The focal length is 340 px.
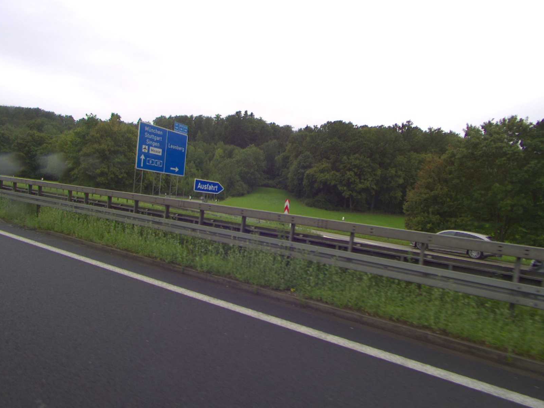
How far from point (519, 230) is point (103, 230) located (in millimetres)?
25951

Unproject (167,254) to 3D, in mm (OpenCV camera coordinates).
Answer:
(-2574, 1188, 8047)

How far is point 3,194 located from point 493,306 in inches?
660

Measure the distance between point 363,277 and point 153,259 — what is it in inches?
192

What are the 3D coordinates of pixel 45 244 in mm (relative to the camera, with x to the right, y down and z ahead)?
(-5874, 1017, 8335)

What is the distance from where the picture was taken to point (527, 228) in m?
24.5

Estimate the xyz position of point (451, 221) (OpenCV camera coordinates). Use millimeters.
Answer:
(14430, 1377, 27999)

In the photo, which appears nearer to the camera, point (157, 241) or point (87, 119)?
point (157, 241)

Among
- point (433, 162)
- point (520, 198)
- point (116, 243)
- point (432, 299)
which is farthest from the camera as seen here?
point (433, 162)

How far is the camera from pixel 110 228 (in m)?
9.89

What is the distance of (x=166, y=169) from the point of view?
32.2 m

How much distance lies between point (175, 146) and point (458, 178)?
25264mm

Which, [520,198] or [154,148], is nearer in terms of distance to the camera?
[520,198]

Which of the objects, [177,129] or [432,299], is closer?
[432,299]

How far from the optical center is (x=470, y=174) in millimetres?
25775

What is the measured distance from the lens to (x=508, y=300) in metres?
5.27

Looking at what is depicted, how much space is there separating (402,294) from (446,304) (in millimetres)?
661

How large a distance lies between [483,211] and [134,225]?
24.5 metres

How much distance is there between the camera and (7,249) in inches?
278

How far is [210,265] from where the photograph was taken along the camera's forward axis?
7359mm

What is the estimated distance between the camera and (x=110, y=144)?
45.8 m

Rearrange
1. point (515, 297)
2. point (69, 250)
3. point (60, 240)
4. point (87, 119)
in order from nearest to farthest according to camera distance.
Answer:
point (515, 297) < point (69, 250) < point (60, 240) < point (87, 119)

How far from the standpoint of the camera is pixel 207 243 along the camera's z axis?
28.6ft
